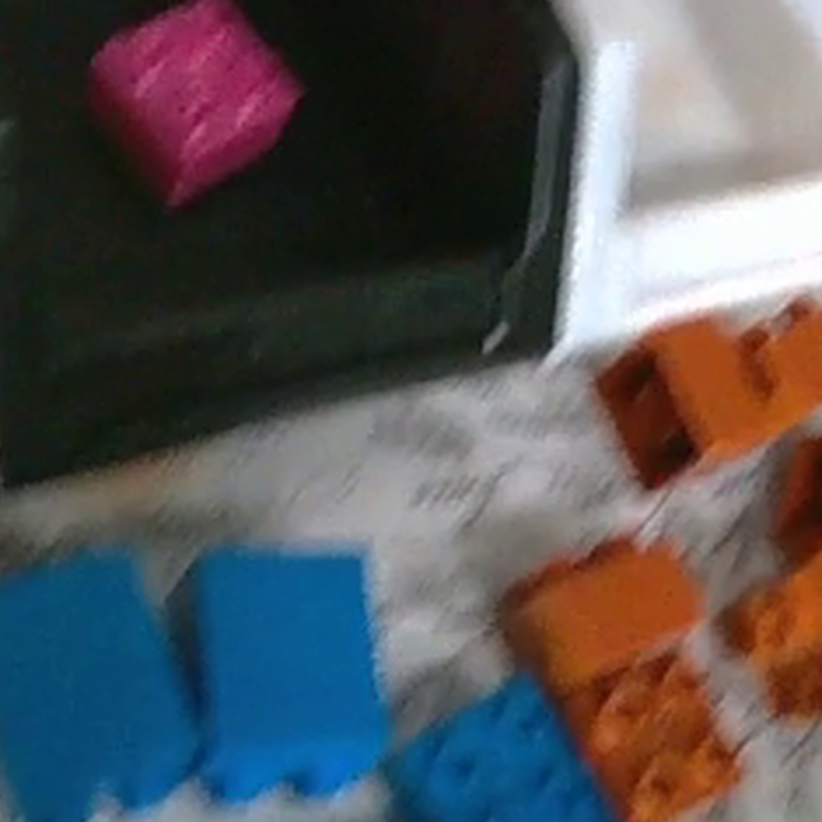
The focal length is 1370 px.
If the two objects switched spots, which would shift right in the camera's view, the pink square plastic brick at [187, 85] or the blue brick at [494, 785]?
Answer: the pink square plastic brick
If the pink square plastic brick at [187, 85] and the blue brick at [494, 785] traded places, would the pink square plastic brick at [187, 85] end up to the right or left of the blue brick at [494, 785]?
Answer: right
